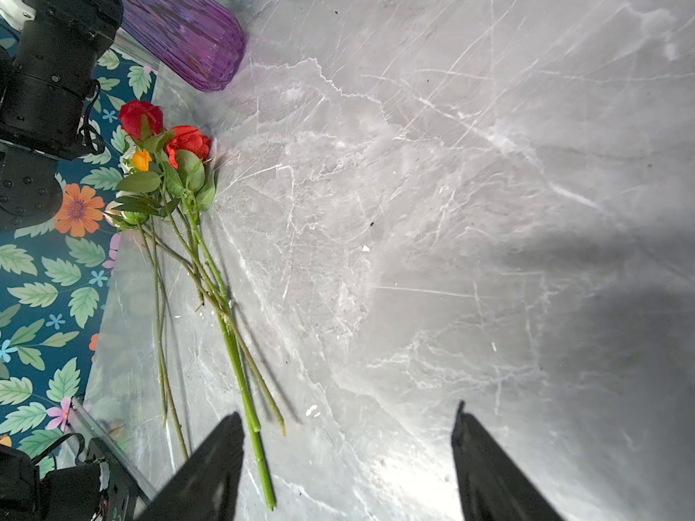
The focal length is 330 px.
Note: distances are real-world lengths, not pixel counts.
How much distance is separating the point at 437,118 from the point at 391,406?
169 millimetres

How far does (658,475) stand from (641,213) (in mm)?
92

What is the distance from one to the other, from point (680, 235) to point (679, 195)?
0.01 m

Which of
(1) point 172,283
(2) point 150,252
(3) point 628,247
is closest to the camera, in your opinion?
(3) point 628,247

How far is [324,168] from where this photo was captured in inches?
10.79

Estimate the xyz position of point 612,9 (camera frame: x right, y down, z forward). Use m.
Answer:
(0.127, -0.114, 0.153)

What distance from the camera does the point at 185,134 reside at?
1.391 feet

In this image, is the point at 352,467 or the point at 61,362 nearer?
the point at 352,467

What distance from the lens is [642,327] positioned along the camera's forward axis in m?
0.13

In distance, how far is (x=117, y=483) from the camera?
411 millimetres

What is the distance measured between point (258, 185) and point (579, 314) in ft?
0.96

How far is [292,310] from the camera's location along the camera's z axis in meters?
0.27

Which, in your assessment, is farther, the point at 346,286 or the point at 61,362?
the point at 61,362

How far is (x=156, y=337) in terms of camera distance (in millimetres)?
448

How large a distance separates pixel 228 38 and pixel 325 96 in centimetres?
20.8

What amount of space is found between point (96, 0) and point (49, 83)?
0.09 meters

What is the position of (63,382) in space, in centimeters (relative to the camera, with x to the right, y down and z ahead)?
(-56.7, 22.7, 65.5)

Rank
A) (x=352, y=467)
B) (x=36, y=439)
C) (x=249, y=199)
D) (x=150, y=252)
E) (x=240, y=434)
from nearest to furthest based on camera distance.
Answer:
(x=240, y=434) < (x=352, y=467) < (x=249, y=199) < (x=150, y=252) < (x=36, y=439)

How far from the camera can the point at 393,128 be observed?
23.1 cm

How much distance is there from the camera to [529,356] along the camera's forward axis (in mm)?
153

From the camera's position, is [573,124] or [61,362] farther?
[61,362]

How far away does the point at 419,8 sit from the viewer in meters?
0.24

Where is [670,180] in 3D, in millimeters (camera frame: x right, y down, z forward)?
(128, -30, 131)
